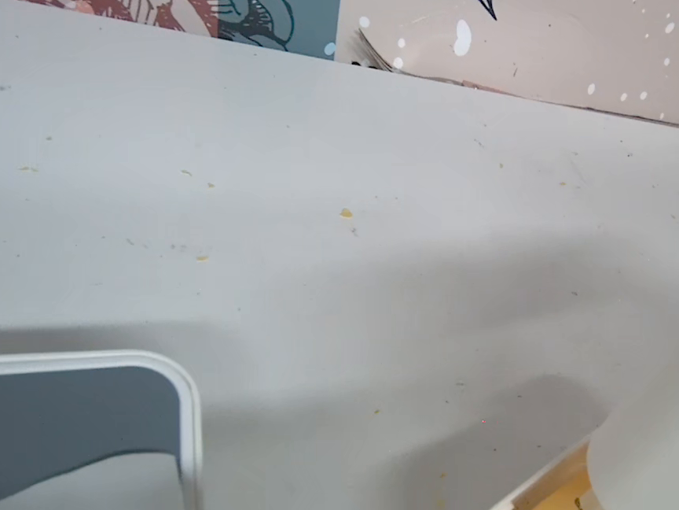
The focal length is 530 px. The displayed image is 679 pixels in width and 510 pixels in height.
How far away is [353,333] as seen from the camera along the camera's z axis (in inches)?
10.90

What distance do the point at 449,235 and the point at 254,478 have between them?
183 mm

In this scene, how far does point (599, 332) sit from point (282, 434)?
20.3 centimetres

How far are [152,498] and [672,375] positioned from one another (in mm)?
132

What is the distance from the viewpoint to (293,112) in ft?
1.270

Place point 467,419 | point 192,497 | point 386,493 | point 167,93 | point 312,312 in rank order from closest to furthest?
1. point 192,497
2. point 386,493
3. point 467,419
4. point 312,312
5. point 167,93

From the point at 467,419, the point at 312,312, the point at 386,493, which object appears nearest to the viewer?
the point at 386,493

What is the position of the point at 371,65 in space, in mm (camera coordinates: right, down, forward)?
(33, -155, 489)

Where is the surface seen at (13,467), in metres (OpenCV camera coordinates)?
(-0.079, 0.051, 0.157)

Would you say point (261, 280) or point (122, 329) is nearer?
point (122, 329)

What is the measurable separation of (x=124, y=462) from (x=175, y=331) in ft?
0.353

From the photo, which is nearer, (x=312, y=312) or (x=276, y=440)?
(x=276, y=440)

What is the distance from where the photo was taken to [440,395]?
26.2cm

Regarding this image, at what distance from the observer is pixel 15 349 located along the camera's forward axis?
9.71 inches

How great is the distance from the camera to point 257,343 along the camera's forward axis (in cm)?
26.5

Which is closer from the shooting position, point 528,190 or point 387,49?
point 528,190

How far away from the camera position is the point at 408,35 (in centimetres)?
48.0

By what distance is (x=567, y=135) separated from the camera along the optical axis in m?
0.459

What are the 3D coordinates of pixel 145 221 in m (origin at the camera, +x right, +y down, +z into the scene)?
(-0.090, -0.014, 0.301)

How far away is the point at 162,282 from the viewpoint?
27.8cm

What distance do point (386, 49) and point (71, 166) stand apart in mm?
273

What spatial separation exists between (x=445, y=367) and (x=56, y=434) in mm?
168

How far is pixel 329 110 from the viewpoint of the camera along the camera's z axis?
0.399m
